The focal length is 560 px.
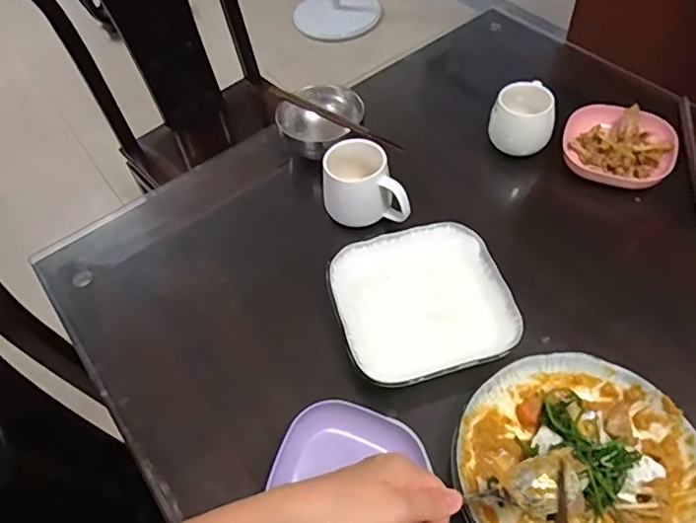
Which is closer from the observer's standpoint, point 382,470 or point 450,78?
point 382,470

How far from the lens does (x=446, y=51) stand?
1.03m

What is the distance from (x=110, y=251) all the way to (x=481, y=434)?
1.776ft

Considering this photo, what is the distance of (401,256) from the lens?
2.292ft

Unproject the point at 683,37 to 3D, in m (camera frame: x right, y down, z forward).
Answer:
(0.921, -0.612, 1.525)

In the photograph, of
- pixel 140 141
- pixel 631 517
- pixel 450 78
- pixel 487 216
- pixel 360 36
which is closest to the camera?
pixel 631 517

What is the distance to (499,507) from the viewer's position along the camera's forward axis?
0.52m

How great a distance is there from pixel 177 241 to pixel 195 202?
69mm

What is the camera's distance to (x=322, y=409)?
54.5 cm

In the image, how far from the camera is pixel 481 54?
1.07m

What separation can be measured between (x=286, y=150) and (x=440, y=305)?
1.208ft

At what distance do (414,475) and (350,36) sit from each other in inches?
99.08

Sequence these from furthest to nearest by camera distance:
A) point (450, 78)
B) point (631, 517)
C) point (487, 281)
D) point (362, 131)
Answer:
1. point (450, 78)
2. point (362, 131)
3. point (487, 281)
4. point (631, 517)

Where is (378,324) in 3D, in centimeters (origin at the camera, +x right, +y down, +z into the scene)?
(3.5, 7.3, 64.6)

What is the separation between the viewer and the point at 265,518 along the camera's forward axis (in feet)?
1.15

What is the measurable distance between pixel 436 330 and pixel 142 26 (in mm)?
1273

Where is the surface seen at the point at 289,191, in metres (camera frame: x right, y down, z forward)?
(-0.087, -0.104, 0.828)

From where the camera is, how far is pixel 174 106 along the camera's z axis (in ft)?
5.32

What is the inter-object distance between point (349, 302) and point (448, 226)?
6.37 inches

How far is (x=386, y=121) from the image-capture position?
3.510 ft

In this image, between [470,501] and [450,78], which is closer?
[470,501]

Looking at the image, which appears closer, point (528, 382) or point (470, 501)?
point (470, 501)

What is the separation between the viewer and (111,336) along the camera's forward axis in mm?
691
